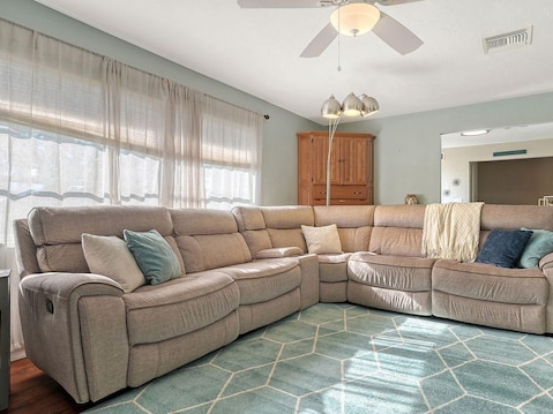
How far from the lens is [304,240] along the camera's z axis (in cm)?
400

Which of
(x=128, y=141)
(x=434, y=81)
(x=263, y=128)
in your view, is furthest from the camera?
(x=263, y=128)

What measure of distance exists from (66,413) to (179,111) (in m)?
2.58

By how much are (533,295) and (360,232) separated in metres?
1.90

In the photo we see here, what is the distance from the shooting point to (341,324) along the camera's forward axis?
2.76 m

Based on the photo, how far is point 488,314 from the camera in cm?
257

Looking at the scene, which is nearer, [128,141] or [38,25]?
[38,25]

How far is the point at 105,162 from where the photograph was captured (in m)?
2.82

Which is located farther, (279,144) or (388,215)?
(279,144)

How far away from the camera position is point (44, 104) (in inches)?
98.1

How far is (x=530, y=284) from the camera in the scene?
241 centimetres

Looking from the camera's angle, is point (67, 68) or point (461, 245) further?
point (461, 245)

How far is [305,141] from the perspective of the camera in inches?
201

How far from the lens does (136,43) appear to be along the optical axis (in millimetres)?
3054

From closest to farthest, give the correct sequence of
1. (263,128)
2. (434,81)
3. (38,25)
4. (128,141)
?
(38,25), (128,141), (434,81), (263,128)

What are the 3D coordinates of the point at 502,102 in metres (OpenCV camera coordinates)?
(2.97, -1.37, 4.25)

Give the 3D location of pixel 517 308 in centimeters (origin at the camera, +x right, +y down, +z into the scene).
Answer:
(184, 77, 247)

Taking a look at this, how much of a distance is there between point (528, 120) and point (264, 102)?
11.1ft

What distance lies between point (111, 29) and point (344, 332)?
3028mm

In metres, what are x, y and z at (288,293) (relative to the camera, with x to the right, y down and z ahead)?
(0.11, 0.75, 2.94)

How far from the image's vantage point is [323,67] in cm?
340

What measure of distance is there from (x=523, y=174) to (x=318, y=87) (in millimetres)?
8262

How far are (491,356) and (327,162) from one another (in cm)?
342
